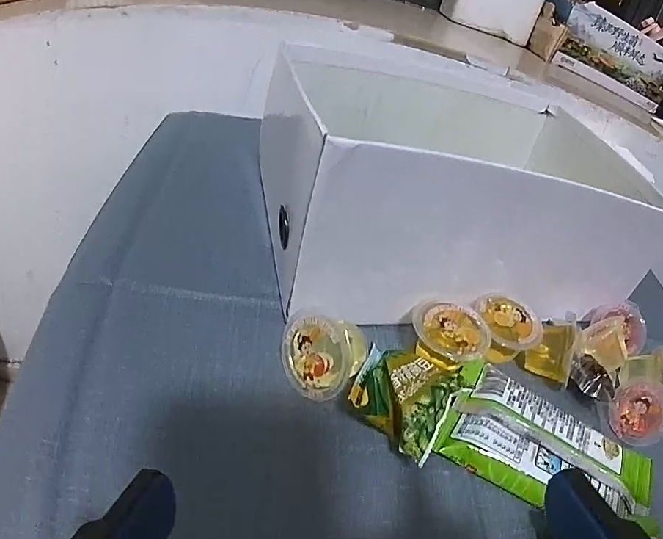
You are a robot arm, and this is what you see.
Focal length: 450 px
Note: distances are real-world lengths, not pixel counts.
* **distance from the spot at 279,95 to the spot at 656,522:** 15 inches
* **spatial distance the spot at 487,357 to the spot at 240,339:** 6 inches
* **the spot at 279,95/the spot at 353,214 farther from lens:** the spot at 279,95
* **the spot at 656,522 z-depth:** 8 inches
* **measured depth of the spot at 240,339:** 10 inches
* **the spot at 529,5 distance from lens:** 28 inches
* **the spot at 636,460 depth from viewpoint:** 8 inches
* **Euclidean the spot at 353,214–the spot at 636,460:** 9 inches
